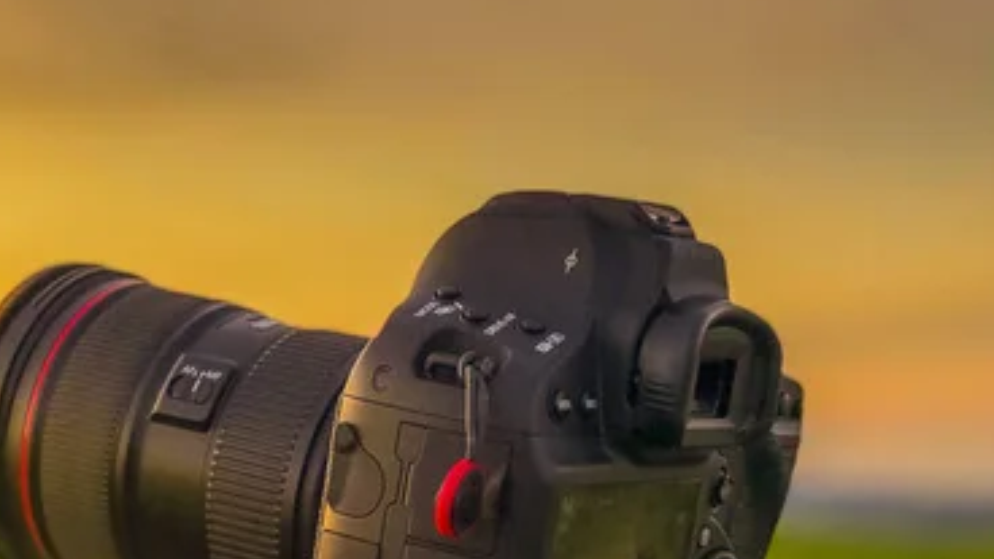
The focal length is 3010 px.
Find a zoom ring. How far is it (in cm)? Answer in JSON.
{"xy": [98, 430], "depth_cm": 80.0}
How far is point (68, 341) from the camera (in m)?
0.813
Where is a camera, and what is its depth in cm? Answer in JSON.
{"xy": [433, 541], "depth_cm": 69.0}
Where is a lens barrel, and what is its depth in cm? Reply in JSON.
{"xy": [149, 438], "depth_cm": 79.0}
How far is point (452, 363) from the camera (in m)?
0.694
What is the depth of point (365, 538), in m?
0.701
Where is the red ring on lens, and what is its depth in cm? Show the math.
Position in the image: (36, 409)
Edges: (36, 552), (93, 293)
Apparent size = sqrt((93 - 36)**2 + (552 - 293)**2) = 265 px
Real size ~ 7.2 cm
Depth = focal length * real size / apparent size = 3010 * 7.2 / 265 = 81.8 cm
